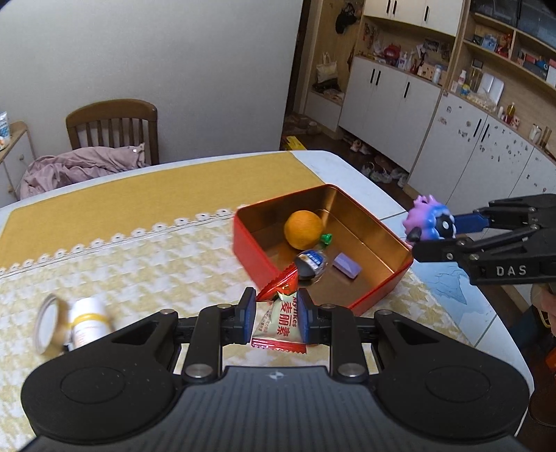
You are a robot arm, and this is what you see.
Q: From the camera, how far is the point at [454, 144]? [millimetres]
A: 1505 millimetres.
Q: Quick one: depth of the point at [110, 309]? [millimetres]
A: 259 millimetres.
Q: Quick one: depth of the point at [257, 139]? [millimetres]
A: 1336 millimetres.
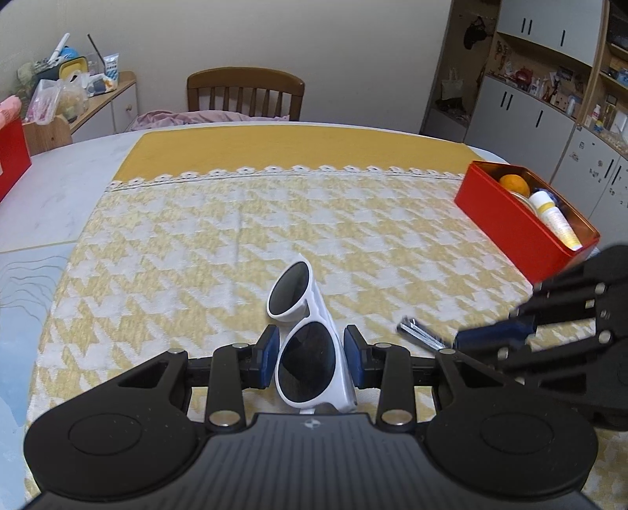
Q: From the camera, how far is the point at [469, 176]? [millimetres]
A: 326 millimetres.
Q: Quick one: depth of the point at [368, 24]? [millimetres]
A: 875 millimetres.
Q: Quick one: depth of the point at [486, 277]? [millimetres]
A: 261 millimetres.
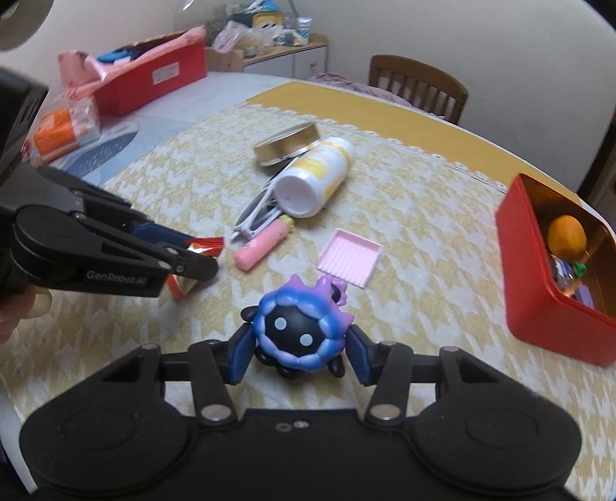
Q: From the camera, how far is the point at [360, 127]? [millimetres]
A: 402 millimetres.
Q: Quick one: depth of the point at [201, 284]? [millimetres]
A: 215 millimetres.
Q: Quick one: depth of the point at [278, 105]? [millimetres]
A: 451 millimetres.
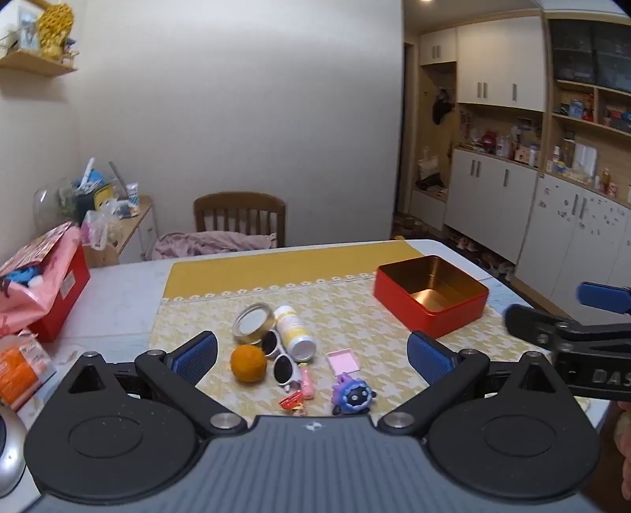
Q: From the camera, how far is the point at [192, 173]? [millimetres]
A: 1232 millimetres.
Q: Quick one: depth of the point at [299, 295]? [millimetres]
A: 632 millimetres.
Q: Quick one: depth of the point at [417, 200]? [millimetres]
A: 3198 millimetres.
